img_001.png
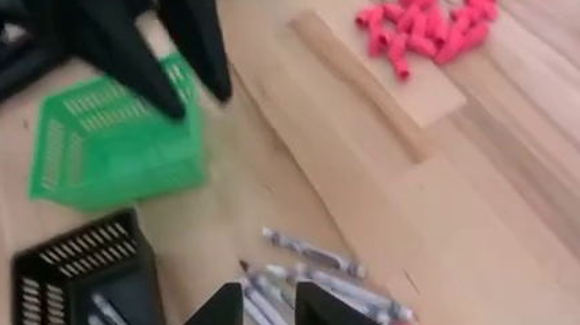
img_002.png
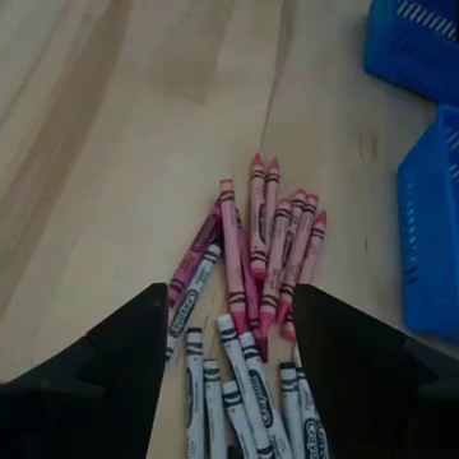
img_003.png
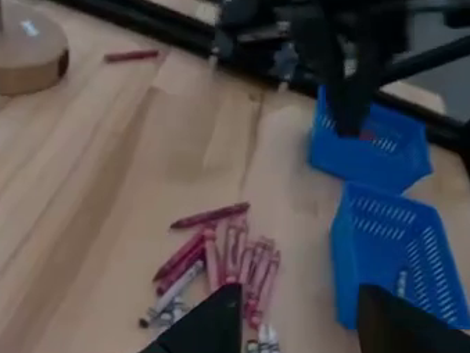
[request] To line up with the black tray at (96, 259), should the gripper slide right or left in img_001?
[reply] Left.
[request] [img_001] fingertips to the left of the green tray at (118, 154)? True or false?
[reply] False.
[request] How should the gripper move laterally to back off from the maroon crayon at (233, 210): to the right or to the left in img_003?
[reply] Right.
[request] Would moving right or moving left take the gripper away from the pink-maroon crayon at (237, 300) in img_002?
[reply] Left.
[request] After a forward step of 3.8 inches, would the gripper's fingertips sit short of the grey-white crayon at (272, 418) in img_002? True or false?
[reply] False.
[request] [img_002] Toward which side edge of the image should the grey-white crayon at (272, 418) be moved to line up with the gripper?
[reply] Left.
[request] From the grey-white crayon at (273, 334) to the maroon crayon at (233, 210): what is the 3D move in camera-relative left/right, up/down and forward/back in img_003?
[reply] Left by 1.5 inches, up by 4.2 inches, forward by 3.3 inches.
